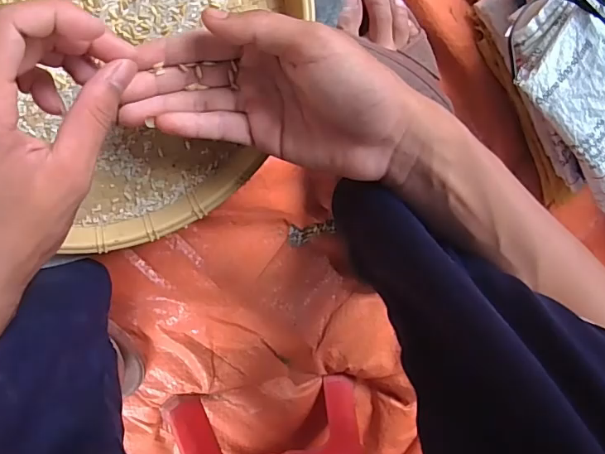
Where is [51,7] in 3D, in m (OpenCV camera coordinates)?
(-0.091, -0.088, 0.165)

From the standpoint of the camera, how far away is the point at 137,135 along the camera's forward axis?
30.2 centimetres

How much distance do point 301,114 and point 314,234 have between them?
0.631 feet

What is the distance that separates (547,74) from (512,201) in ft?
0.436

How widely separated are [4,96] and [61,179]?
44 mm

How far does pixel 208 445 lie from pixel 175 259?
186mm

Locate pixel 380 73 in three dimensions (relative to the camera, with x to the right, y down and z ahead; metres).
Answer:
(0.040, -0.074, 0.240)

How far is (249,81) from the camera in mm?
278

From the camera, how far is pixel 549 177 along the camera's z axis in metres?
0.496

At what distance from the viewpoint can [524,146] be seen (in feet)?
1.595

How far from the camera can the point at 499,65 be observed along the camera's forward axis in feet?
1.410

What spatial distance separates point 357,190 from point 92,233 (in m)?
0.174

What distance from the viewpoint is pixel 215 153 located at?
1.077 feet

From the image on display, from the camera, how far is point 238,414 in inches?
20.27

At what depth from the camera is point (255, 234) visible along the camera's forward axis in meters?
0.432

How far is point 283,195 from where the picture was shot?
1.346 feet

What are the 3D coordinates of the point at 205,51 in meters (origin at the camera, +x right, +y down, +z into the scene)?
(-0.049, -0.096, 0.261)
